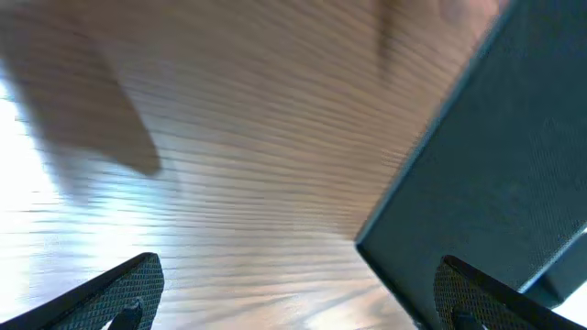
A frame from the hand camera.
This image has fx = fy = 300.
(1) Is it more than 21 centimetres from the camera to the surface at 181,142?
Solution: nope
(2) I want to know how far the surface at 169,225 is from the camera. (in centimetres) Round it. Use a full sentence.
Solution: The surface at 169,225 sits 13 centimetres from the camera.
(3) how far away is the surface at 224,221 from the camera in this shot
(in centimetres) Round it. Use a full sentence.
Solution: The z-distance from the camera to the surface at 224,221 is 14 centimetres.
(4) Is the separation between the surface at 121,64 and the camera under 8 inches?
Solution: yep
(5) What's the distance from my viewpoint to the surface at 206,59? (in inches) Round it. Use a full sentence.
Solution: The camera sees the surface at 206,59 at a depth of 4 inches.
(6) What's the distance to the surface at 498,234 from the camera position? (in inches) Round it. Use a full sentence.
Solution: Seen from the camera, the surface at 498,234 lies at a depth of 5 inches.
